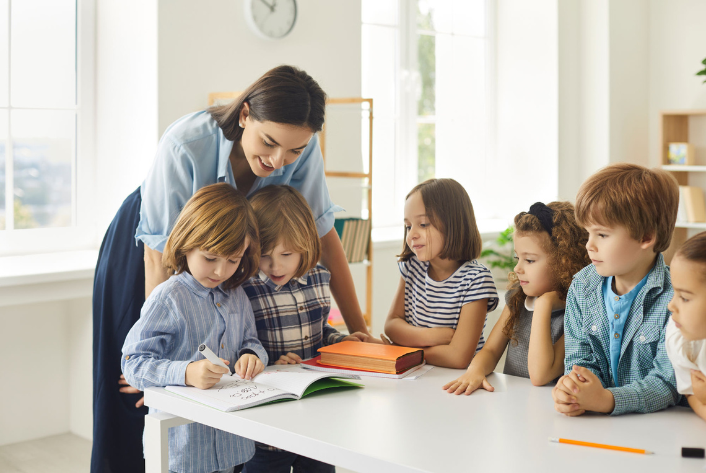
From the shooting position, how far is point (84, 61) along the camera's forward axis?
3.29 meters

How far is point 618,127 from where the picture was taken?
4750 millimetres

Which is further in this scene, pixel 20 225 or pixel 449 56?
pixel 449 56

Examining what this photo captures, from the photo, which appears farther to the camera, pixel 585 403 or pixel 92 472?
pixel 92 472

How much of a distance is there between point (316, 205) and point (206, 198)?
41cm

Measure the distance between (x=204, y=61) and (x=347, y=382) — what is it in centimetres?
231

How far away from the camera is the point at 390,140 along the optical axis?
15.8 ft

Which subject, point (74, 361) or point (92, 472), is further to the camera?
point (74, 361)

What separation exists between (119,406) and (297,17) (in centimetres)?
242

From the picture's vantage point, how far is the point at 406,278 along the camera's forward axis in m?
1.87

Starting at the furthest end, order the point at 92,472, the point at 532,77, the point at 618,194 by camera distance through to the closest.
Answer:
the point at 532,77, the point at 92,472, the point at 618,194

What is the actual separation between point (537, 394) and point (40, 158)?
2725 mm

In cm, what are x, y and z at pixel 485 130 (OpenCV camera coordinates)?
(102, -82, 528)

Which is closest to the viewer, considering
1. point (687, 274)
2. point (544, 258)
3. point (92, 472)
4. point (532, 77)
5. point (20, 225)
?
point (687, 274)

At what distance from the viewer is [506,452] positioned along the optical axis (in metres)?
1.04

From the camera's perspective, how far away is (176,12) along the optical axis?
3.15 meters

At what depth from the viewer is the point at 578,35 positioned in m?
4.86

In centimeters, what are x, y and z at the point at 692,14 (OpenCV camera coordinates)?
(231, -150, 466)

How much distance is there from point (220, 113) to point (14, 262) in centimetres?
180

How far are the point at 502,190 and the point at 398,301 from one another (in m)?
3.56

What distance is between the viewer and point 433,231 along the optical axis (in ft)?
5.75

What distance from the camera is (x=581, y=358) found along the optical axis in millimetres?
1355

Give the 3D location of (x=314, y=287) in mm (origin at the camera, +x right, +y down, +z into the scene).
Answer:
(-97, 129, 1745)
